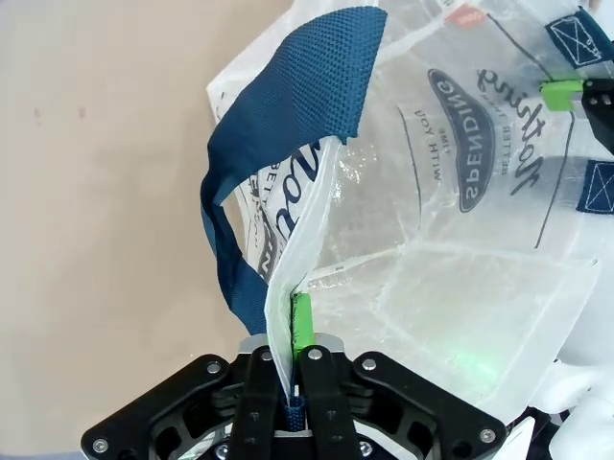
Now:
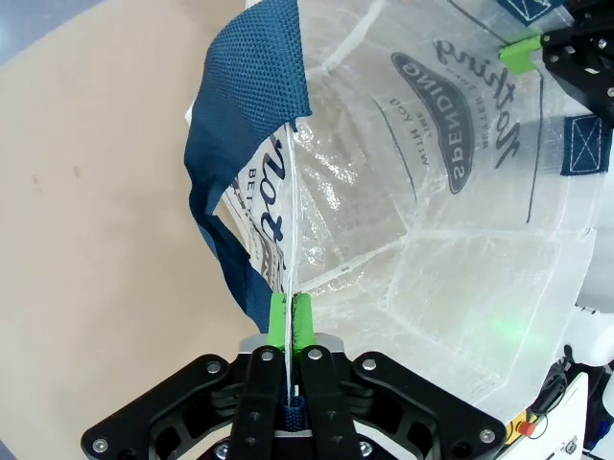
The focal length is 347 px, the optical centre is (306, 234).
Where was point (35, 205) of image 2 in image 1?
[31, 139]
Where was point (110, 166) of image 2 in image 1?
[117, 115]
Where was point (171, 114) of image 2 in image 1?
[190, 77]
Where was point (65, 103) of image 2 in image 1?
[86, 42]
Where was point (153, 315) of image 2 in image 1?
[127, 277]
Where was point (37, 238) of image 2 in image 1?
[25, 173]
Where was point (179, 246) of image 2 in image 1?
[169, 212]
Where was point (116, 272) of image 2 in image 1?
[99, 225]
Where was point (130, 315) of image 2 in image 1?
[104, 273]
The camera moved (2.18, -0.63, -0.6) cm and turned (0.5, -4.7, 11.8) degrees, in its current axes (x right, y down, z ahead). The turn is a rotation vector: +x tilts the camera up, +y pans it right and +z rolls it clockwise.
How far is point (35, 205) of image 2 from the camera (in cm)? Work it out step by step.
In image 1: (31, 139)
Lens distortion: too large to triangulate
Depth ≈ 31.7 cm
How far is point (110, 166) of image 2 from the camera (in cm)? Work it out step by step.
In image 1: (117, 115)
Lens distortion: too large to triangulate
Depth ≈ 33.8 cm
